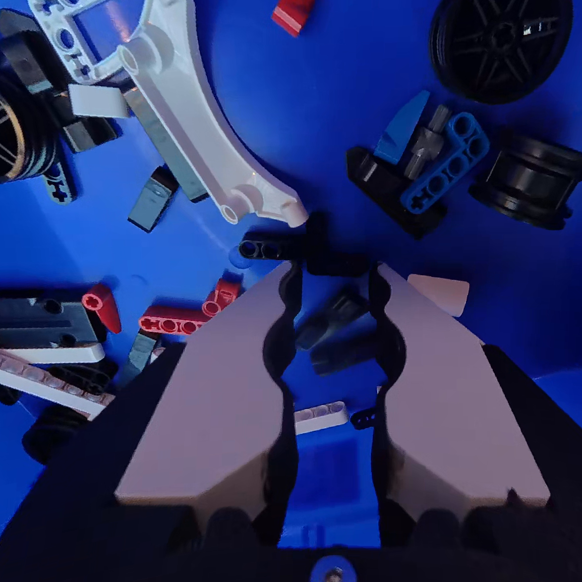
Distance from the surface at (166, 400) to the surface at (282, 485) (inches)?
1.1 inches
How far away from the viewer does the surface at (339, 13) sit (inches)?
4.5 inches
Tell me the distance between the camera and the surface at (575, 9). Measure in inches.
4.1 inches
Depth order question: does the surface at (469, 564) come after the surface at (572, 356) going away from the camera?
no
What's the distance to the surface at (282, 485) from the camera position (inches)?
2.9 inches
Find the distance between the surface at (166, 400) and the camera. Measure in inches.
3.2 inches
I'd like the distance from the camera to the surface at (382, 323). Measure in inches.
4.0 inches
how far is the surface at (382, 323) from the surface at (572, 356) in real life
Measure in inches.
4.6 inches
